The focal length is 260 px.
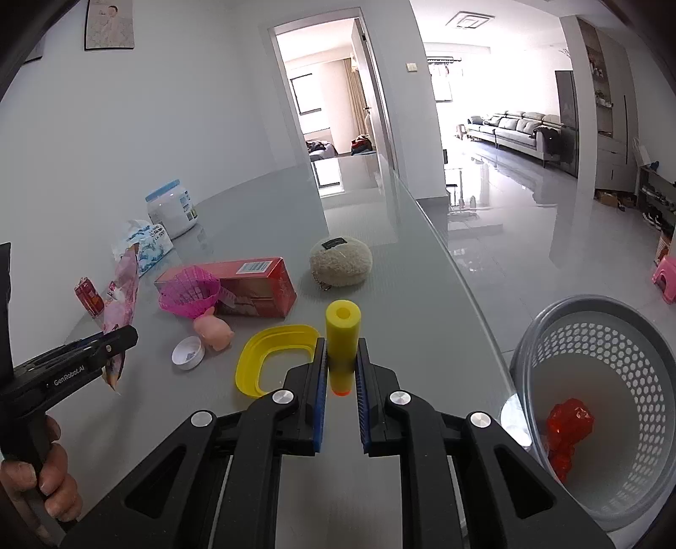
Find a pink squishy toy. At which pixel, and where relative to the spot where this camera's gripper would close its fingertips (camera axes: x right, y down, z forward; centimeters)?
(212,331), offset (-12.2, 0.4, 9.6)

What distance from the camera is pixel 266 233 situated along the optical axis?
46.1 cm

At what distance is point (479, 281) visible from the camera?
130.0 centimetres

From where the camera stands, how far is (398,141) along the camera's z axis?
1879 millimetres

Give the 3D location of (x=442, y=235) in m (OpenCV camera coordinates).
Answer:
(0.752, -0.388, 1.759)

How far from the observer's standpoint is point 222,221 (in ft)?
2.03

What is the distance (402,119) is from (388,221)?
1922 millimetres

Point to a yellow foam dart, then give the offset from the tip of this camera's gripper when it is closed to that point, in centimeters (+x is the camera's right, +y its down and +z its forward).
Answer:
(341, 337), offset (0.0, -1.9, -3.9)

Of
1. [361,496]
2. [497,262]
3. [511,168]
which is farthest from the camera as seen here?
[511,168]

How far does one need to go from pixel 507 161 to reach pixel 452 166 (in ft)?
3.59

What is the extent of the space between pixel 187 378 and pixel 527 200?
113.84 inches

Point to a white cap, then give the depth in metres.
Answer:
(186, 352), 0.239 metres

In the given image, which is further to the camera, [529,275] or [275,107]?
[275,107]

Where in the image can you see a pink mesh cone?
(188, 292)

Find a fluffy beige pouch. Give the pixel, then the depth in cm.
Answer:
[340, 264], 25.4 cm

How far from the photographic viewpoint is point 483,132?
425.2 centimetres

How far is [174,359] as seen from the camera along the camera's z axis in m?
0.23

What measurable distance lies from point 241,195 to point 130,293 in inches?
29.49

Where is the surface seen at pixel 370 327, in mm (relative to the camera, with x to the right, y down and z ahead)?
(28, 34, 226)

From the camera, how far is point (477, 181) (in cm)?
256.1

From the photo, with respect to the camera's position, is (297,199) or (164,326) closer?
(164,326)

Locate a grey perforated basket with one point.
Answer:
[592,313]

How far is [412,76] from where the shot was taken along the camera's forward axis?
4.921 feet
